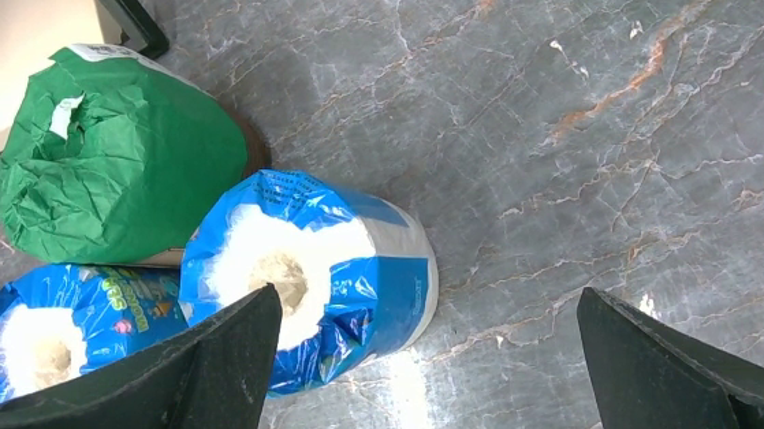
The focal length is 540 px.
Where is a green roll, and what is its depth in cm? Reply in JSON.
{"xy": [119, 156], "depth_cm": 27.3}
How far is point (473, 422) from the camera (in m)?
0.33
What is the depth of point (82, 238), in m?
0.27
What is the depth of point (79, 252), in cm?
27.7
